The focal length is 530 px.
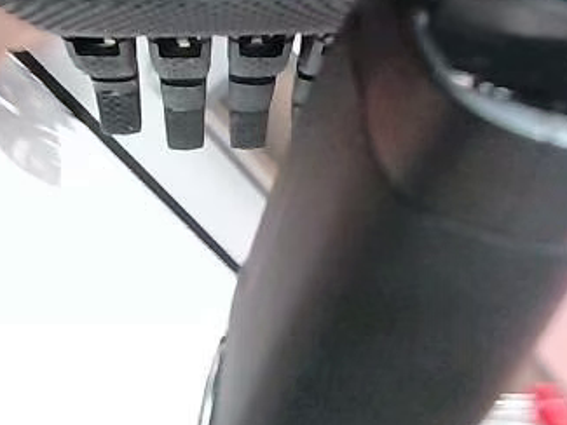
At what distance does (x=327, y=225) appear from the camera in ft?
0.228

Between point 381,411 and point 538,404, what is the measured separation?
432 millimetres

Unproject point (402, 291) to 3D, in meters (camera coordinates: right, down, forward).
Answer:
(0.014, 0.010, 0.069)

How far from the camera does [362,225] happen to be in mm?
65

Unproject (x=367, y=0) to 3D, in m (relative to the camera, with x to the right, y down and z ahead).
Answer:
(0.010, -0.026, 0.065)

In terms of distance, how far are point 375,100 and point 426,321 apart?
1.16 inches

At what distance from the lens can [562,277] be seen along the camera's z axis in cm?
6.6

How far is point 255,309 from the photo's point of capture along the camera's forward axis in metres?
0.087

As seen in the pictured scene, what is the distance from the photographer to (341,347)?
0.076 metres

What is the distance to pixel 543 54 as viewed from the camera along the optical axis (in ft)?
0.200

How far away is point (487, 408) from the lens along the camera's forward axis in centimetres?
8.2

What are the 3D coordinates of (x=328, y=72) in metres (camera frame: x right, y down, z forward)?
(0.006, -0.018, 0.069)

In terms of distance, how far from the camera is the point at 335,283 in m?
0.071

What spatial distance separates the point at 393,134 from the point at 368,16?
0.016 m

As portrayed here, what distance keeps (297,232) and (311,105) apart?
0.018 meters

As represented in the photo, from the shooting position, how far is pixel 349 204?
6.6 cm
